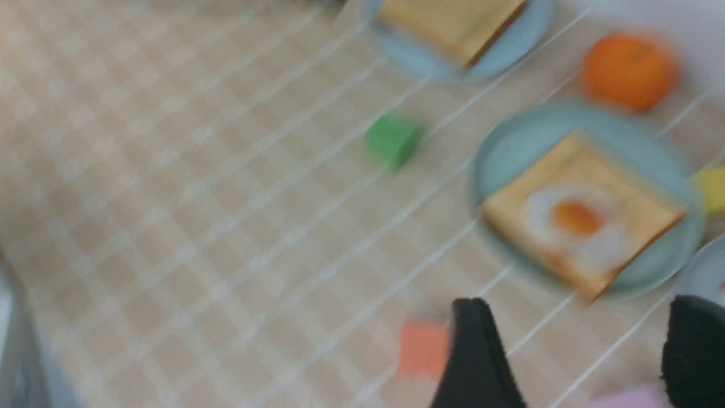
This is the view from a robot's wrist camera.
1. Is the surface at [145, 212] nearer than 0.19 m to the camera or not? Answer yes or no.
no
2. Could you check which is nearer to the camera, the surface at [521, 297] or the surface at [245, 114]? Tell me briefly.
Going with the surface at [521, 297].
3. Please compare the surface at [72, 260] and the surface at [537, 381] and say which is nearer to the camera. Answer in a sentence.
It looks like the surface at [537, 381] is nearer.
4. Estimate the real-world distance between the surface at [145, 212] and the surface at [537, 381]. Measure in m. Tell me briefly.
About 0.364 m apart.
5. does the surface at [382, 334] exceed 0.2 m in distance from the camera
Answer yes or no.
yes
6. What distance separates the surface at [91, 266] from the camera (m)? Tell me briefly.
0.449 m from the camera.
